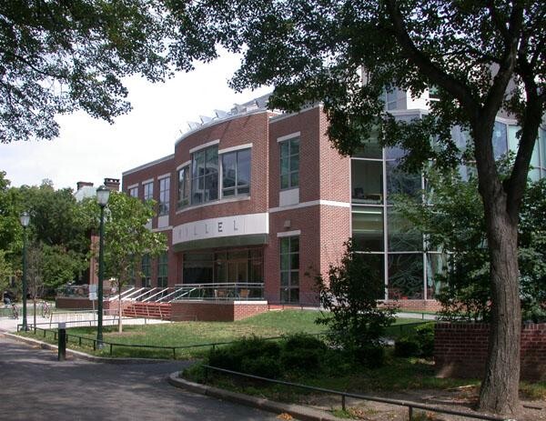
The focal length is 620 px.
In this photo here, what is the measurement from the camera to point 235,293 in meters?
28.0

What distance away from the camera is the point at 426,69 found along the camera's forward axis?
995 centimetres

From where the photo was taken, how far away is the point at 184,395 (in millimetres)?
11055

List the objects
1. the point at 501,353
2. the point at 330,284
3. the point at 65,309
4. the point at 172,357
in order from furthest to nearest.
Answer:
the point at 65,309, the point at 172,357, the point at 330,284, the point at 501,353

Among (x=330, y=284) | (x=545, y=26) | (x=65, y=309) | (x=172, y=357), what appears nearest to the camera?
(x=545, y=26)

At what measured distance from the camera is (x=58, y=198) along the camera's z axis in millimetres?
68000

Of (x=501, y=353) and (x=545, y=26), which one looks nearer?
(x=501, y=353)

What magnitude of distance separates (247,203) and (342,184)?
5241 millimetres

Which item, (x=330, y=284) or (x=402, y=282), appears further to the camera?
(x=402, y=282)

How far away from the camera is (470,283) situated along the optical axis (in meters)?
12.7

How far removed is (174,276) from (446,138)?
2803cm

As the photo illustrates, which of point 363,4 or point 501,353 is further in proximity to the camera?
point 363,4

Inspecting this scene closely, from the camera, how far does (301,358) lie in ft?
39.6

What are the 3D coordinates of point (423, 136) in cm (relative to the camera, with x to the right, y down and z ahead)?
(320, -156, 1312)

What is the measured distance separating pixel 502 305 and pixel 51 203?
213ft

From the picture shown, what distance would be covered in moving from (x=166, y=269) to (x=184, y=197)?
6.32m

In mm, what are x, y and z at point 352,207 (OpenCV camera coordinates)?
(3755, -129, 29156)

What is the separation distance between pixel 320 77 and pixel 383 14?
2.01 metres

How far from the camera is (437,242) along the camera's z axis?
13492 mm

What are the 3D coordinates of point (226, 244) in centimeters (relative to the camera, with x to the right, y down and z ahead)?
(-245, 176, 3228)

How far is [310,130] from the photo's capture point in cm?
2900

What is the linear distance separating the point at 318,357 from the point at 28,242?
47983 millimetres

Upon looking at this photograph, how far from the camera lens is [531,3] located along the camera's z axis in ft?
30.9
